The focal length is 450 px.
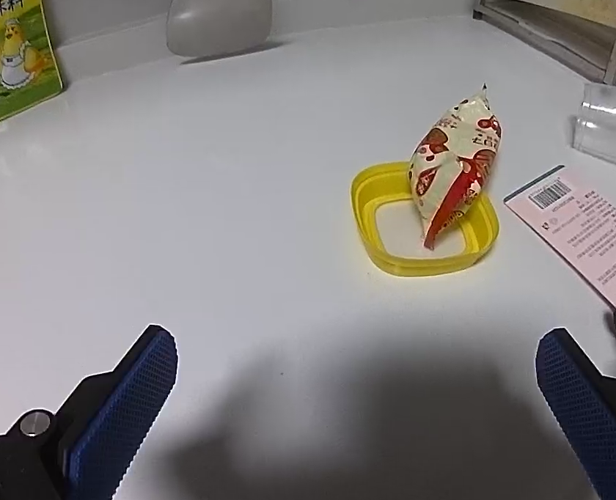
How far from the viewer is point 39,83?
13.26 inches

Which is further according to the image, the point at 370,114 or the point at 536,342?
the point at 370,114

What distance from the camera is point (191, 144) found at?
0.291 meters

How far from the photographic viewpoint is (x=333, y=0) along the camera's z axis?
0.420m

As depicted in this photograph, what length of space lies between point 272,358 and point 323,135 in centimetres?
16.7

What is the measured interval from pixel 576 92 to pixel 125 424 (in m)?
0.435

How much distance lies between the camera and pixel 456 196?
20.3 cm

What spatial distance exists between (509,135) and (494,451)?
232 mm

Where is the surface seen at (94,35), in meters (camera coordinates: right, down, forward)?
(-0.207, -0.193, 0.353)

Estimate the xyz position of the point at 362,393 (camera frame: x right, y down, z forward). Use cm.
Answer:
(2.1, 5.7, 17.1)

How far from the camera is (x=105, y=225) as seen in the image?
238mm

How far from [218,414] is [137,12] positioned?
363mm

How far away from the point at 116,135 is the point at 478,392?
11.27 inches

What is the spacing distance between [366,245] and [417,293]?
3.5 cm

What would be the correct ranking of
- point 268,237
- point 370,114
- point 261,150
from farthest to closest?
point 370,114 → point 261,150 → point 268,237

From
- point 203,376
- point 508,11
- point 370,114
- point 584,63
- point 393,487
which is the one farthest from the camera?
point 508,11

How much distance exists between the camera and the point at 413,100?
32.9 cm

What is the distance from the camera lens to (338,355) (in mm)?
183

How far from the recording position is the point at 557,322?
0.613ft

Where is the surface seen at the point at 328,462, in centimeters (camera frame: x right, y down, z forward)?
(0.6, 7.8, 15.2)

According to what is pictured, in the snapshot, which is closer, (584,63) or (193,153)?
(193,153)

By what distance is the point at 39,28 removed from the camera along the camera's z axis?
313 mm

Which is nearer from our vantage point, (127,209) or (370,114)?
(127,209)
